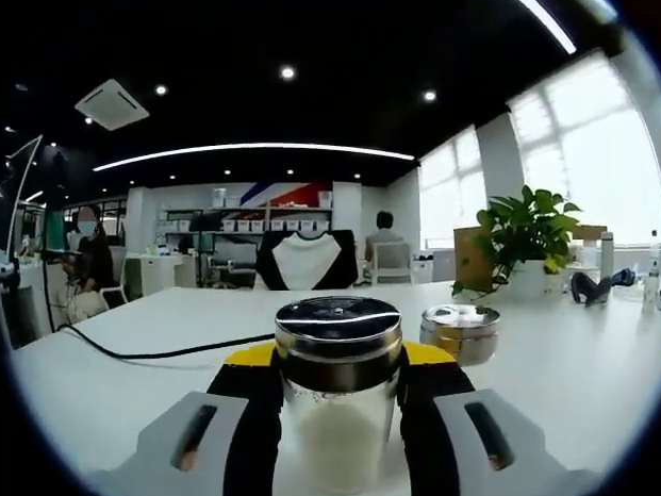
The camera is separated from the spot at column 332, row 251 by 98.4 centimeters.
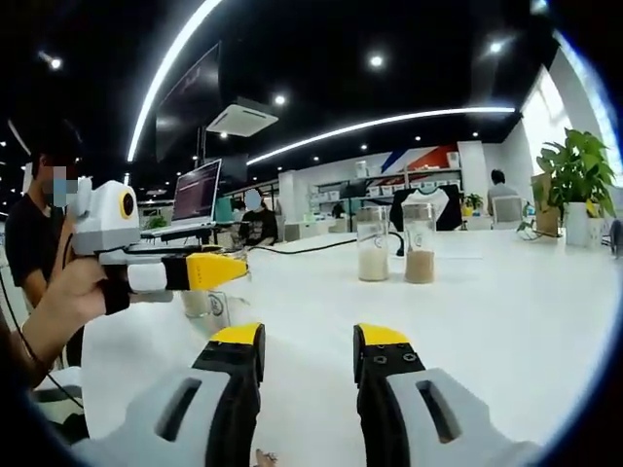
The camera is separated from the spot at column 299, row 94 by 281.5 centimeters.
